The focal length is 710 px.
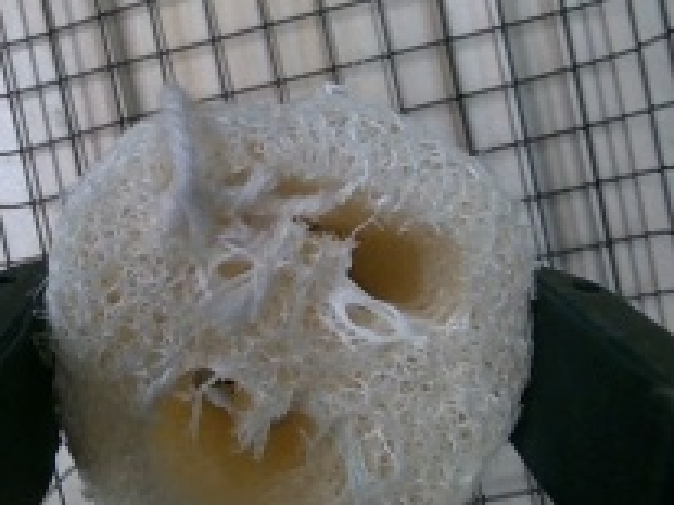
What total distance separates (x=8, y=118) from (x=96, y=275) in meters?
0.12

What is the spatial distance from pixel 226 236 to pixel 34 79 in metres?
0.12

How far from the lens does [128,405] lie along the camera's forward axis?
0.227 feet

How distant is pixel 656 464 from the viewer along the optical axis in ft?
0.23

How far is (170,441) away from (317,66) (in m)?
0.11

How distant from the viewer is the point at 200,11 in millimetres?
164

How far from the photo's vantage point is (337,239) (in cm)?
7.1

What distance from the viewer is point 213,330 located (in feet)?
0.23

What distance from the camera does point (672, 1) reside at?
169 mm

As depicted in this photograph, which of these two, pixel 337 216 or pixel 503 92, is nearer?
pixel 337 216

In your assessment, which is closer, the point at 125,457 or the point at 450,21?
the point at 125,457

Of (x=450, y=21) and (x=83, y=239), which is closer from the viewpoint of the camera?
(x=83, y=239)

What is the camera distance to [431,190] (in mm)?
70

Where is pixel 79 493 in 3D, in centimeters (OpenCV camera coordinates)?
(-6.5, 6.1, 17.0)

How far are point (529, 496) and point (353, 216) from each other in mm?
128

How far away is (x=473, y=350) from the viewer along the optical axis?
0.07 metres

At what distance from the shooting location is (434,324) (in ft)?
0.24

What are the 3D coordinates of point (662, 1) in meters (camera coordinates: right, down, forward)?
(0.070, -0.055, 0.169)

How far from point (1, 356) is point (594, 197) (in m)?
0.14

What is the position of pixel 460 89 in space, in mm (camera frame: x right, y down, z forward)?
(27, -37, 168)
